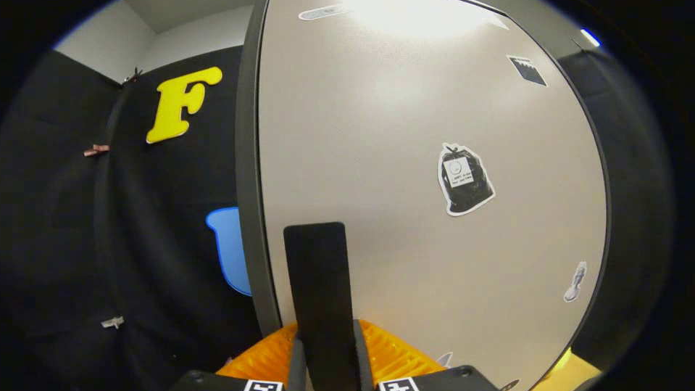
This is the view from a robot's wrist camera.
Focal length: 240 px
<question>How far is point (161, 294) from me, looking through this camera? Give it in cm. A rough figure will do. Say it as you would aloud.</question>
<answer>Forty-four centimetres</answer>
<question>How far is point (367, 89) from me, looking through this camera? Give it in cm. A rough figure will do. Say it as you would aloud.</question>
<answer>Fourteen centimetres</answer>
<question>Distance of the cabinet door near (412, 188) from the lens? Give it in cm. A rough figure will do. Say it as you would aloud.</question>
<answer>Thirteen centimetres</answer>
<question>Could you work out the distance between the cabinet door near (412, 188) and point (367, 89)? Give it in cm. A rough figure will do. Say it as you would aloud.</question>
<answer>Eight centimetres</answer>
